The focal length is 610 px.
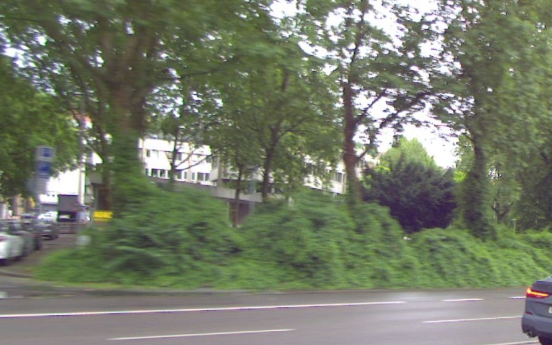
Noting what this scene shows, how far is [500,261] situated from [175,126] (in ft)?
107

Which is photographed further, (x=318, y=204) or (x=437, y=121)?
(x=437, y=121)

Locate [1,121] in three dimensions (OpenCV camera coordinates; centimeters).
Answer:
(-2347, -402, 5838)

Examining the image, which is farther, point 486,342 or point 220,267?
point 220,267

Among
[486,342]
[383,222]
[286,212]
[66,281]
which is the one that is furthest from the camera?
[383,222]

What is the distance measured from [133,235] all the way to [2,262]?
572 centimetres

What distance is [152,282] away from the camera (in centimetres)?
1842

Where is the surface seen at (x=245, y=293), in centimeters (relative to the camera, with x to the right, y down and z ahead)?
(-82, 316, 1673)

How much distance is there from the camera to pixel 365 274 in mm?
21002

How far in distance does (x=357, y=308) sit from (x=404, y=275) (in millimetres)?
8695

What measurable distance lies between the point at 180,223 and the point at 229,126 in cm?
3772

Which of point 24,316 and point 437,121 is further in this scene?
point 437,121

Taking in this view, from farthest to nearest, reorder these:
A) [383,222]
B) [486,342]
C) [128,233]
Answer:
[383,222] → [128,233] → [486,342]

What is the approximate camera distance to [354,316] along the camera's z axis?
11.8m

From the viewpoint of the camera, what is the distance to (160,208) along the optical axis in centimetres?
2018

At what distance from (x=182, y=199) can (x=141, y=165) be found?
5.83 feet

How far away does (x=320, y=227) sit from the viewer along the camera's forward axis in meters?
20.8

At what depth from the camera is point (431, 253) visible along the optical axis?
22757 mm

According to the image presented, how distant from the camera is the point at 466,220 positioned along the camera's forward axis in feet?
96.2

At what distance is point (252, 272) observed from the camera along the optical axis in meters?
19.6

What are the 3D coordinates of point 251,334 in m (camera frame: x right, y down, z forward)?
(-0.39, 2.44, 9.57)

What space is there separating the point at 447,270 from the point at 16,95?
41619mm

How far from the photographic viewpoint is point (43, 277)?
62.8 ft
